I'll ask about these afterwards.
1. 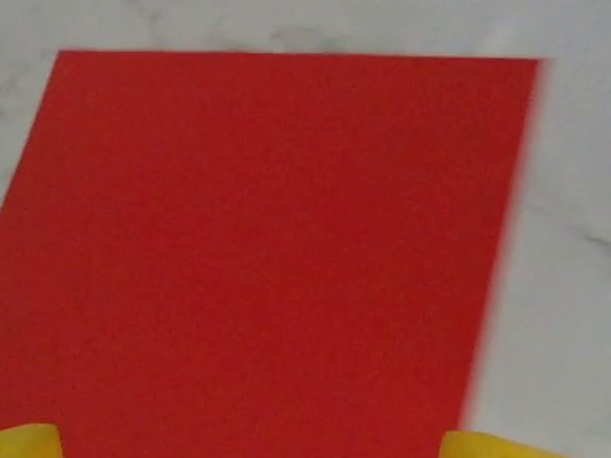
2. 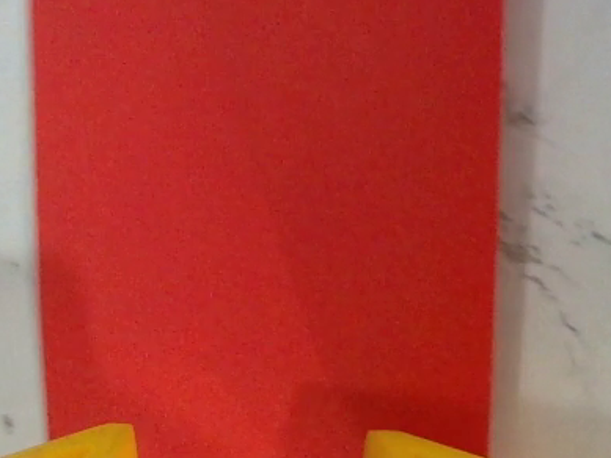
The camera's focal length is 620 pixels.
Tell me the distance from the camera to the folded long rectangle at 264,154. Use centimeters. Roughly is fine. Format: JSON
{"result_cm": 11}
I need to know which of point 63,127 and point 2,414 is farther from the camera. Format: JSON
{"result": "point 2,414"}
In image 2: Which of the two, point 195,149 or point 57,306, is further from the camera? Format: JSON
{"result": "point 57,306"}
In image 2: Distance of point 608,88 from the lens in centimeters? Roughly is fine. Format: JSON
{"result_cm": 8}
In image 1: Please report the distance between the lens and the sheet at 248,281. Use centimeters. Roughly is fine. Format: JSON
{"result_cm": 19}
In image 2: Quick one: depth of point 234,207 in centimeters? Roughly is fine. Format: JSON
{"result_cm": 11}
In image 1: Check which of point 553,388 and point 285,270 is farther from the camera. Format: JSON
{"result": "point 285,270"}
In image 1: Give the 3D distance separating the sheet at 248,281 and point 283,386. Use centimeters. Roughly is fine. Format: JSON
{"result_cm": 3}
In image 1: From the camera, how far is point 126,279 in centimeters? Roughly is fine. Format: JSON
{"result_cm": 21}
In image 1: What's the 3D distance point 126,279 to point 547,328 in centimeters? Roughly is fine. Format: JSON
{"result_cm": 13}
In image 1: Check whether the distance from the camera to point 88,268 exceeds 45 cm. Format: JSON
{"result": false}
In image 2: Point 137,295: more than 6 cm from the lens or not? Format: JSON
{"result": true}
